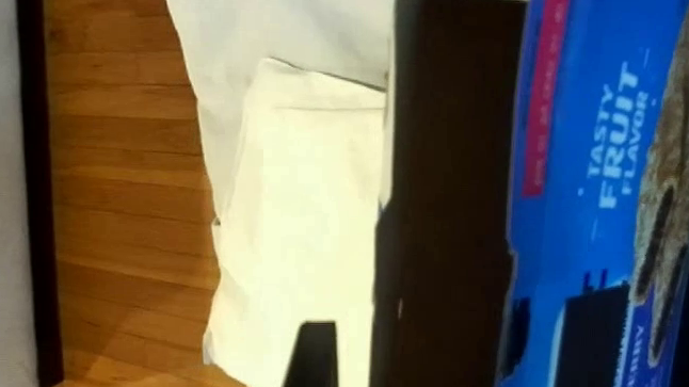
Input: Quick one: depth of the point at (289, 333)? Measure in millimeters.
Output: 376 millimeters
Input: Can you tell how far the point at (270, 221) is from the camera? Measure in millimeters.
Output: 377 millimeters
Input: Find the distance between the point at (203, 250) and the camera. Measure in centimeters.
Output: 153.9 centimeters
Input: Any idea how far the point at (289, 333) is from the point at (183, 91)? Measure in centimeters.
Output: 121.3 centimeters
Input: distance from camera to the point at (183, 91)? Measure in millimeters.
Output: 1529 millimeters
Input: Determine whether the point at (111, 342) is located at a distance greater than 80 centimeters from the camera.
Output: yep
